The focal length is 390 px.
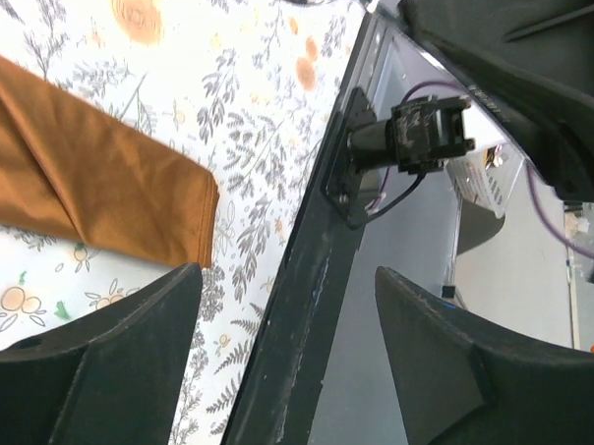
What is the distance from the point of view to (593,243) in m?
2.506

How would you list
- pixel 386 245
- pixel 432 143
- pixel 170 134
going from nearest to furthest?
1. pixel 170 134
2. pixel 432 143
3. pixel 386 245

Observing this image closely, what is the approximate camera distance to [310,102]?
18.31 inches

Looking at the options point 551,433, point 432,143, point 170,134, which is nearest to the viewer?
point 551,433

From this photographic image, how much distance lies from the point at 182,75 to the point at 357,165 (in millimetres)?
278

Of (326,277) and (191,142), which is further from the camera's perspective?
(326,277)

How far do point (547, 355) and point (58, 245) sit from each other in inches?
9.71

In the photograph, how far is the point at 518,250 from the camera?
2295mm

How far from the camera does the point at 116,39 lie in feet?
0.878

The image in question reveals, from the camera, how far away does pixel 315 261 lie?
448 millimetres

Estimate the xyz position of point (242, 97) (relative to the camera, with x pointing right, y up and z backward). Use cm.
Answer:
(-5.2, 11.9, -36.8)

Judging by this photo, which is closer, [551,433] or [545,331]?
[551,433]

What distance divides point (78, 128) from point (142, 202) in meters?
0.058

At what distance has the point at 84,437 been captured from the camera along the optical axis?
6.9 cm

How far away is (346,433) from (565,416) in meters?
0.488

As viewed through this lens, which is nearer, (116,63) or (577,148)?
(577,148)

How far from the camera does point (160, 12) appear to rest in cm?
29.9

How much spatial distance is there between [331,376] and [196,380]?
8.18 inches

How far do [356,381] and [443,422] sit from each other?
0.457m

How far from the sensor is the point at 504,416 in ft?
0.201

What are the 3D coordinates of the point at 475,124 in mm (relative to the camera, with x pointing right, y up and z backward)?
(200, 110, -435)

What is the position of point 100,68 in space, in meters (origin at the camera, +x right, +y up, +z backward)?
(-0.132, 0.104, -0.257)

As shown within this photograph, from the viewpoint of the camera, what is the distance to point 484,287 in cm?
208.2
